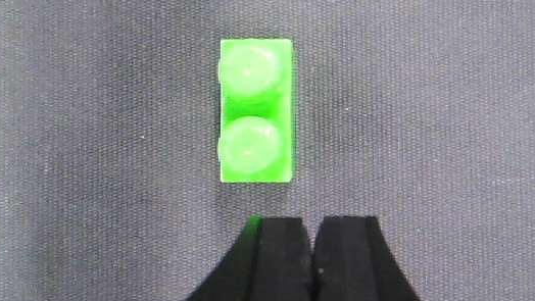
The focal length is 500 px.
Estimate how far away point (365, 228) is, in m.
0.10
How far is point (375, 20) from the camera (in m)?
0.25
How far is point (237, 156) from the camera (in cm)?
20.3
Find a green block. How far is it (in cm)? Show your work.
Pixel: (255, 67)
Endpoints: (255, 39), (255, 181)
Apparent span = 181 − 39 = 142 px
Physical span ≈ 5.9 cm
Depth = focal length × physical span / apparent span = 500 × 5.9 / 142 = 20.8 cm
